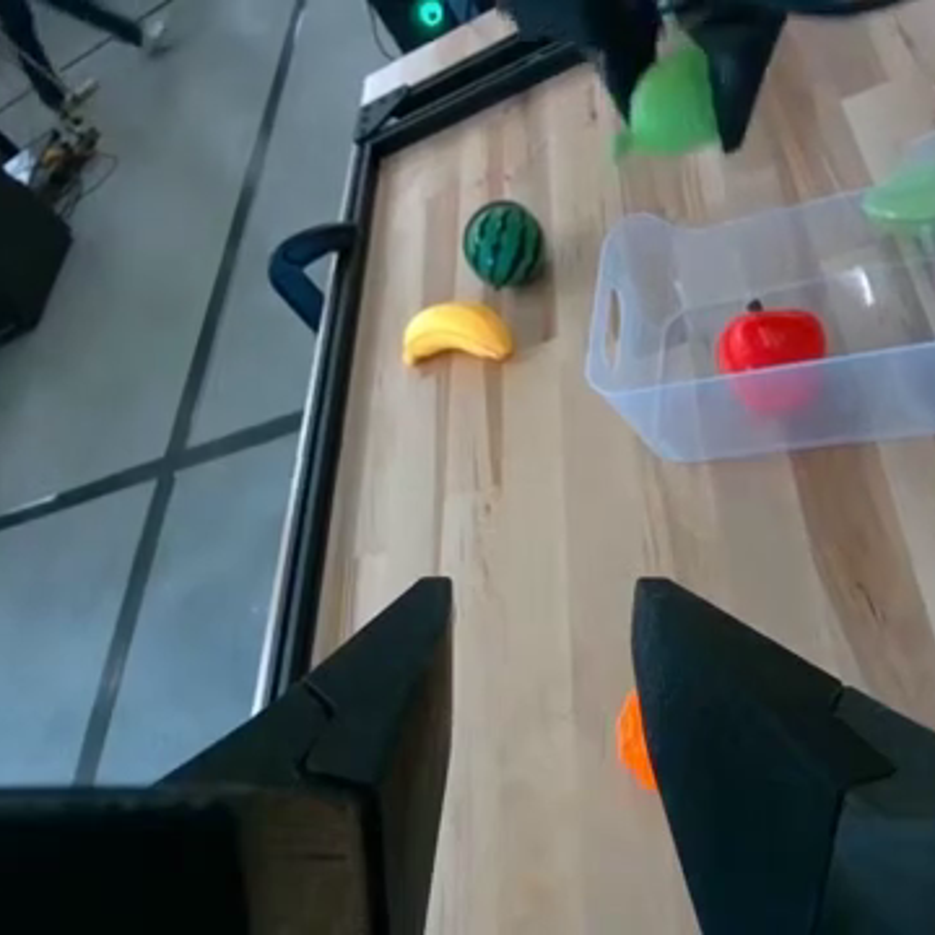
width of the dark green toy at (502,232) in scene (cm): 6
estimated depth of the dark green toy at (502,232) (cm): 61
